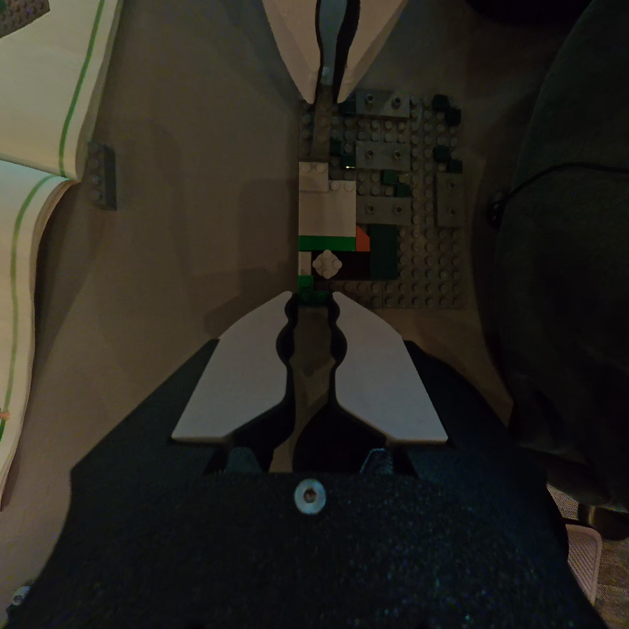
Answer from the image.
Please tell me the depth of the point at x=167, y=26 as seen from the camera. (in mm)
Its depth is about 148 millimetres.

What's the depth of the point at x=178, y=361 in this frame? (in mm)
Looks like 155 millimetres.

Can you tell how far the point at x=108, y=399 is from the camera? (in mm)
Around 152 millimetres.

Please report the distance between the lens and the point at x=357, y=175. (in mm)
The depth is 159 millimetres.

